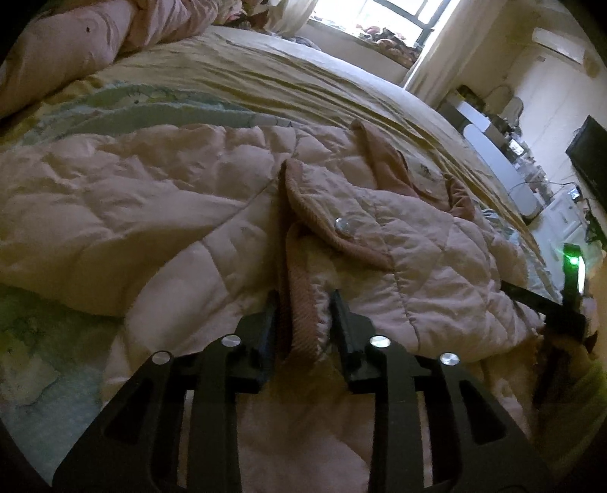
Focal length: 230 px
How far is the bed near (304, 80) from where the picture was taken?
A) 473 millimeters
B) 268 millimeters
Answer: A) 473 millimeters
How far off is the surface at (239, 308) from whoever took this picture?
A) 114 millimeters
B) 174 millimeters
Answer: A) 114 millimeters
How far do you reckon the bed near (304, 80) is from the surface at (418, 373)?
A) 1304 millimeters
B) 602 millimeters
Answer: B) 602 millimeters
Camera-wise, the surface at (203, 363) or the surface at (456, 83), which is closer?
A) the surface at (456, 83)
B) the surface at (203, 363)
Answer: B) the surface at (203, 363)
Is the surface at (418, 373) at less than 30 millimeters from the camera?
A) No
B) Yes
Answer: A) No
